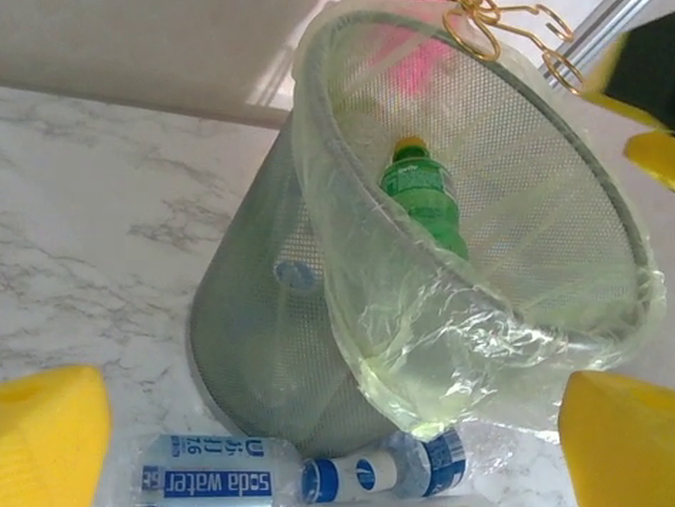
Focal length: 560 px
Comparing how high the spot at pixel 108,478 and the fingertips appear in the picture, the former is lower.
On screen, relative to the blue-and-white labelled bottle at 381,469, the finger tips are higher.
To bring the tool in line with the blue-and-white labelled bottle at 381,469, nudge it right.
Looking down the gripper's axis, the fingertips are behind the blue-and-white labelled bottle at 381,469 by 22.8 centimetres.
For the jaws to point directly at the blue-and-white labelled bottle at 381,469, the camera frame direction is down.
